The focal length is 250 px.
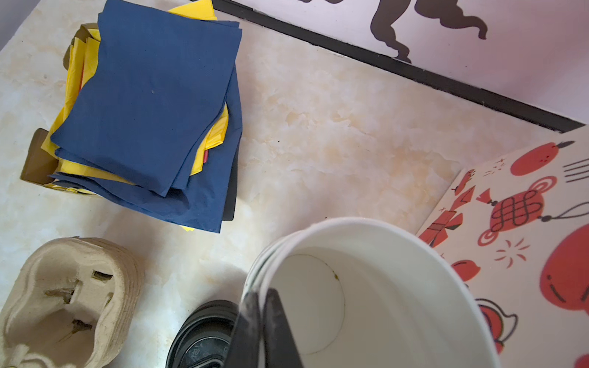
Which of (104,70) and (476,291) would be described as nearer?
(476,291)

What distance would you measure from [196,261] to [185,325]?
0.068 meters

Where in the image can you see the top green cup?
(376, 297)

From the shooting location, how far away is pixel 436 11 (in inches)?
12.80

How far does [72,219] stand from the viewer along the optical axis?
0.289 meters

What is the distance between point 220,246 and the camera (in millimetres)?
301

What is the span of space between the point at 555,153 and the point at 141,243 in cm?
40.5

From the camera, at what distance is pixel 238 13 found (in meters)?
0.383

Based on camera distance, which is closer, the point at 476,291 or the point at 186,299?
the point at 476,291

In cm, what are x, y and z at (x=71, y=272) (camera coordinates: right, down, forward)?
(-23.7, 8.9, 24.1)

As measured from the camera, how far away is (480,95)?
39.2cm

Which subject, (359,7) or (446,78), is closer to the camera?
(359,7)

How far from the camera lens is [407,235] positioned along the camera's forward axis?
4.05 inches

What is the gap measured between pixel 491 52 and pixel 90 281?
0.553 m

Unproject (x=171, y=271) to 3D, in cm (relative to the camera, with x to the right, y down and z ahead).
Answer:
(-14.9, 9.8, 29.0)

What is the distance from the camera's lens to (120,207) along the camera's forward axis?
0.974 ft

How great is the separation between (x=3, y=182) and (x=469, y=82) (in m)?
0.676

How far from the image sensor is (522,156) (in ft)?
0.822
